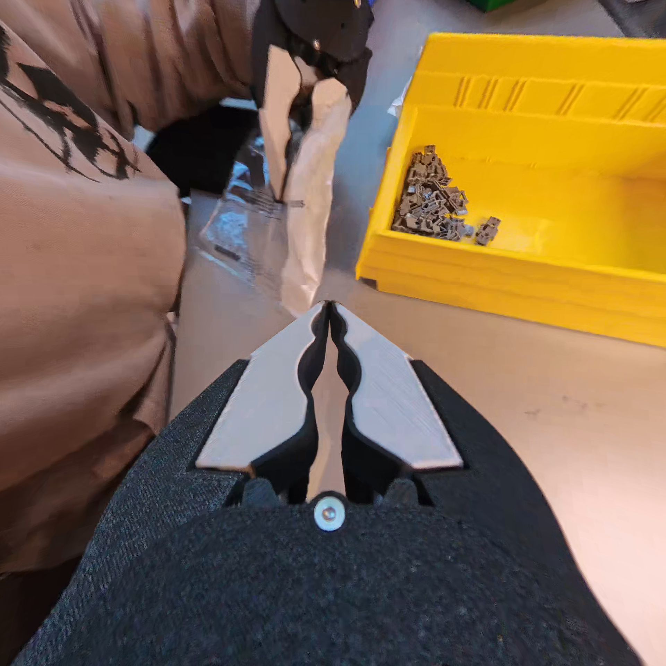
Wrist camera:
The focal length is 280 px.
1. Could you estimate how far the yellow bin @ [504, 274] is from the camera?
A: 990 mm
B: 186 mm
C: 567 mm
D: 325 mm
B: 186 mm
2. Can you see whether the spot at pixel [556, 332] or the spot at pixel [562, 12] is farther from the camera?
A: the spot at pixel [556, 332]
B: the spot at pixel [562, 12]
B: the spot at pixel [562, 12]
3. Distance of the spot at pixel [403, 412] from the lens?
A: 305 mm
B: 153 mm
C: 609 mm
D: 77 mm
D: 77 mm
4. Given the spot at pixel [372, 33] and the spot at pixel [42, 42], return the one closer to the camera.
A: the spot at pixel [42, 42]
B: the spot at pixel [372, 33]
A: the spot at pixel [42, 42]
